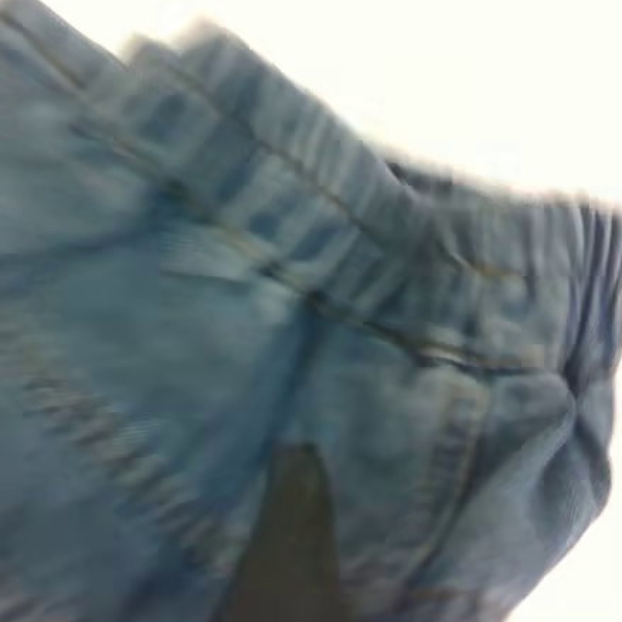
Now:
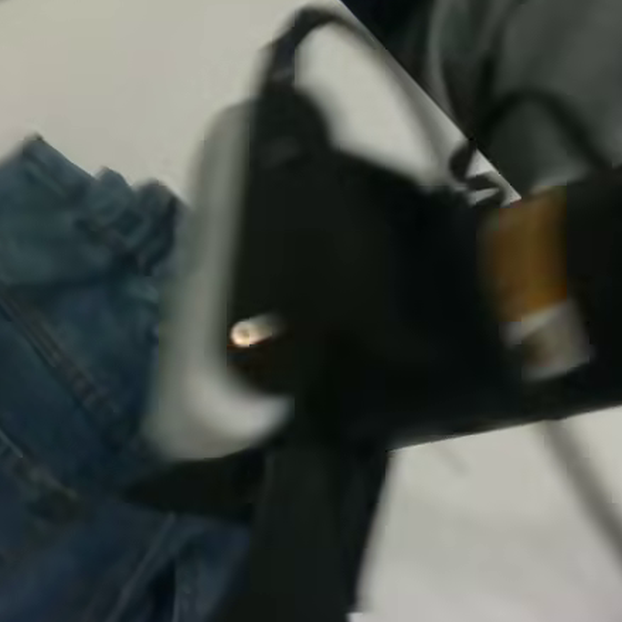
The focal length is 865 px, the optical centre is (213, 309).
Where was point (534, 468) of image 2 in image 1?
out of view
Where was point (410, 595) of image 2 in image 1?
out of view
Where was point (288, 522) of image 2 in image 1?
on the gripper
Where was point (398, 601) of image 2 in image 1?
out of view
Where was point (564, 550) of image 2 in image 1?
out of view
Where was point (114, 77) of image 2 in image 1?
out of view
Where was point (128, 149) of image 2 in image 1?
out of view
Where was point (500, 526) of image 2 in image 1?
out of view
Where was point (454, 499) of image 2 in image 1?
out of view
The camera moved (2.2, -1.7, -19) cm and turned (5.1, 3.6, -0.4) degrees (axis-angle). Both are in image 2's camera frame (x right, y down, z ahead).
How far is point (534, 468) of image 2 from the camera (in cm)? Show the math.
In image 1: out of view, so can't triangulate
Depth: about 46.9 cm
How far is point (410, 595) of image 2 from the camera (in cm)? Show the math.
In image 1: out of view, so can't triangulate
Depth: about 40.6 cm
